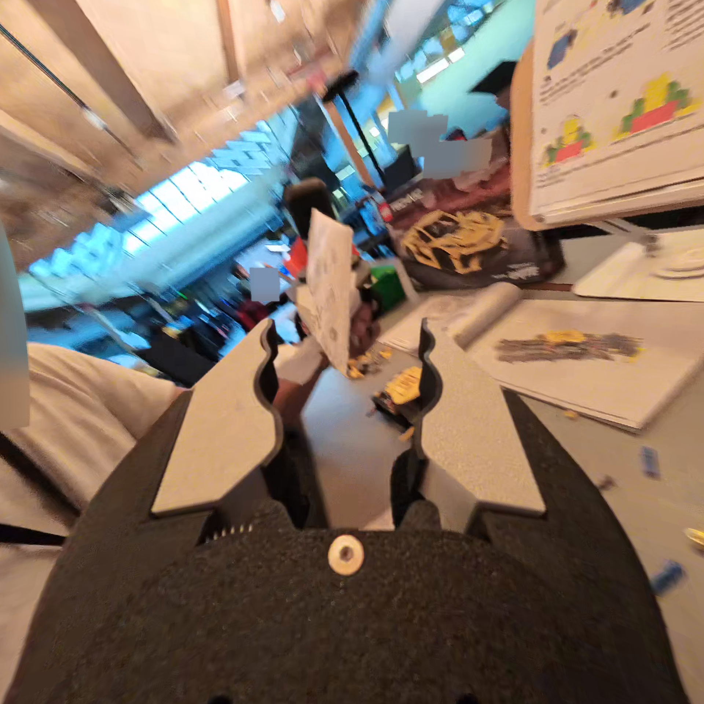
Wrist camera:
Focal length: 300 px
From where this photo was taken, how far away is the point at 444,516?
About 0.07 m
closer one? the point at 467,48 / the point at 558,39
The point at 558,39
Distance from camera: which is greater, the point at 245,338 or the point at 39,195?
The point at 39,195
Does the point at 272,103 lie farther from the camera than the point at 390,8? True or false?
True
